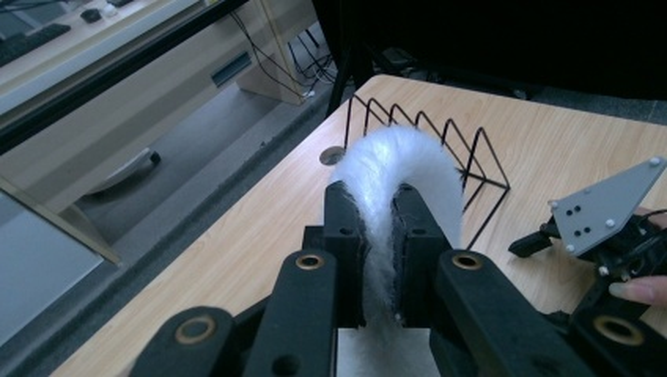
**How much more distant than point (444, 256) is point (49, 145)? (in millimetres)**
Around 1069 mm

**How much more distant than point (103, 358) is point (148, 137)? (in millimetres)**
Around 904 mm

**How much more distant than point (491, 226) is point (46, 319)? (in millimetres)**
Around 848 mm

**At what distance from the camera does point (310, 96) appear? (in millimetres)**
Around 1886 mm

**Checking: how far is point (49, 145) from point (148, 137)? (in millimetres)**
Around 315 mm

